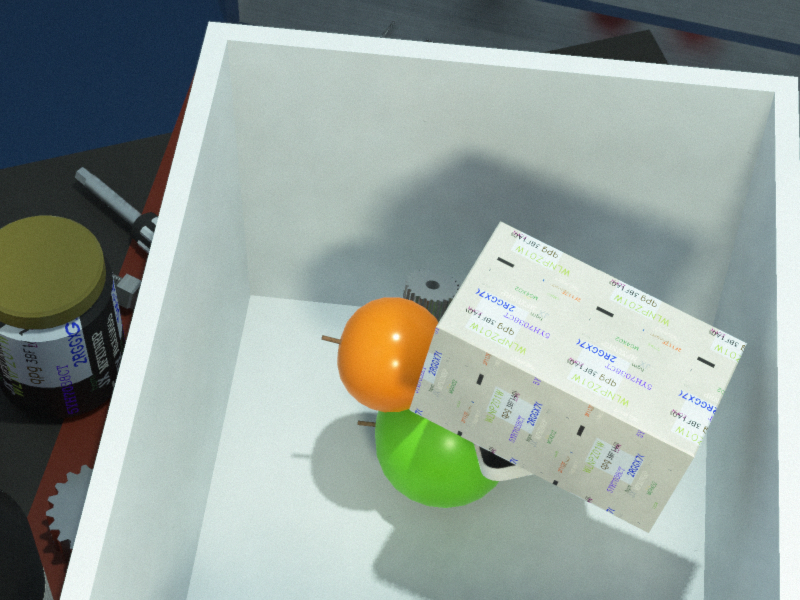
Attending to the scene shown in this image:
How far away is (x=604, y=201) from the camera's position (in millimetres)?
968

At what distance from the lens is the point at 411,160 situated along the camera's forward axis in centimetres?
95.9

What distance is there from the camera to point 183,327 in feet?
2.827

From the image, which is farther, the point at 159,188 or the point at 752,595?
the point at 159,188

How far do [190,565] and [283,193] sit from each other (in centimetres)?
21.2

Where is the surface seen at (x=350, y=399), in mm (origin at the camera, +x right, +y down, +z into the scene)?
(-29, 58, 1032)

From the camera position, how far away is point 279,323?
106.4 centimetres

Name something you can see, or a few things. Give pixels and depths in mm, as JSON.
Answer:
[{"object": "box", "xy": [575, 376], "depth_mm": 797}]

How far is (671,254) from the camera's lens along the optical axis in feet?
3.273

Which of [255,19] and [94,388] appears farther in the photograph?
[255,19]

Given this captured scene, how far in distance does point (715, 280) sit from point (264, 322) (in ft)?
0.877

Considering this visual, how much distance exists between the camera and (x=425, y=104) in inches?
36.33

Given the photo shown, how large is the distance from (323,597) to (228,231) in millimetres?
205

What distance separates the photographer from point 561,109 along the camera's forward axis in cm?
91.4

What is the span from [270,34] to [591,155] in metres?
0.181

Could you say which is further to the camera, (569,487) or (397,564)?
(397,564)

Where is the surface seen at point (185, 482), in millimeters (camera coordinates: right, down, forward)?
(-110, 94, 913)

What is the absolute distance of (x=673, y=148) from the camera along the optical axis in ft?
3.043
